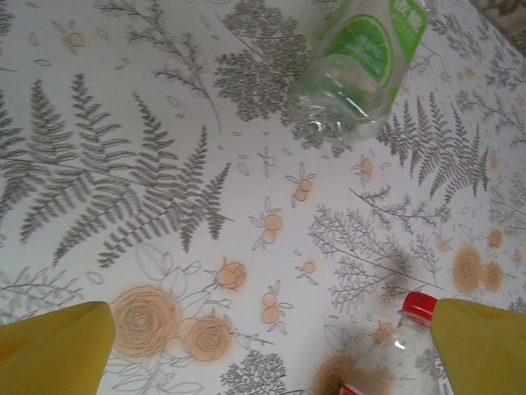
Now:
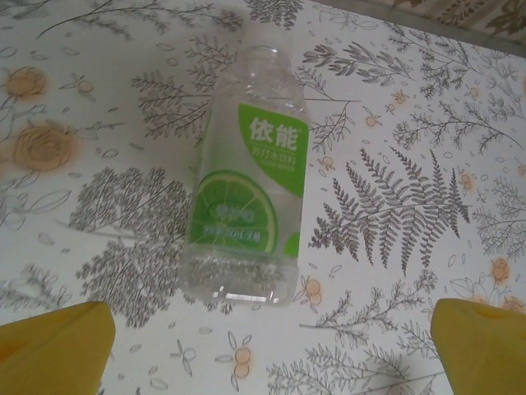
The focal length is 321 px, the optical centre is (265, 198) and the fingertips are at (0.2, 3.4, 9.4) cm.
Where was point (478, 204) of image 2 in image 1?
[496, 182]
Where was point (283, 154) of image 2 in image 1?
[409, 30]
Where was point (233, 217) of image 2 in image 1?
[369, 47]
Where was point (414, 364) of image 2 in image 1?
[415, 267]
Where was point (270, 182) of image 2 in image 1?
[396, 42]
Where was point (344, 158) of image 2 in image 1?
[418, 91]
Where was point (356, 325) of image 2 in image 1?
[386, 213]
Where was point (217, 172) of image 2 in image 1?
[366, 15]
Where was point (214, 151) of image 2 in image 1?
[366, 2]
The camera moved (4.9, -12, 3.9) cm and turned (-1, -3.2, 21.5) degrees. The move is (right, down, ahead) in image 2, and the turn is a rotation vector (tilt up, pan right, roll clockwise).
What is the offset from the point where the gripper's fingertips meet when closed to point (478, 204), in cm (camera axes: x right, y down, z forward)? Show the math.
Same point in image 1: (496, 182)
Lens distortion: small
Without the rotation = (496, 182) rotated by (1, 3.2, -21.5) degrees = (500, 85)
Disparity in y = 85 - 204 = -119 px
Pixels from centre = 85 - 198 = -113 px
Depth = (focal length × move down - pixels from centre × move ahead) / disparity = (321 × (-12) - (-113) × 3.9) / (-119) = (-3852 - (-440.7)) / (-119) = -3411.3 / (-119) = 28.7 cm
Right of the camera ≈ 19.3 cm
Down from the camera ≈ 0.6 cm
From the fingertips = (right, down, depth) - fingertips = (19.3, 0.6, 28.7) - (0.2, 3.4, 9.4) = (19.1, -2.8, 19.3) cm
Between the fingers? no
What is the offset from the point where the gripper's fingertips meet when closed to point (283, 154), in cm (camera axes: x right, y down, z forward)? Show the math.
Same point in image 1: (409, 30)
Lens distortion: small
Without the rotation = (409, 30) rotated by (1, 3.2, -21.5) degrees = (356, -27)
Disparity in y = -27 - 154 = -181 px
Pixels from centre = -27 - 198 = -225 px
Depth = (focal length × move down - pixels from centre × move ahead) / disparity = (321 × (-12) - (-225) × 3.9) / (-181) = (-3852 - (-877.5)) / (-181) = -2974.5 / (-181) = 16.4 cm
Right of the camera = (x - centre x) × depth / focal length = (283 - 265) × 16.4 / 321 = 0.9 cm
Down from the camera = (y - centre y) × depth / focal length = (154 - 198) × 16.4 / 321 = -2.2 cm
From the fingertips = (right, down, depth) - fingertips = (0.9, -2.2, 16.4) - (0.2, 3.4, 9.4) = (0.7, -5.6, 7.0) cm
Between the fingers? no
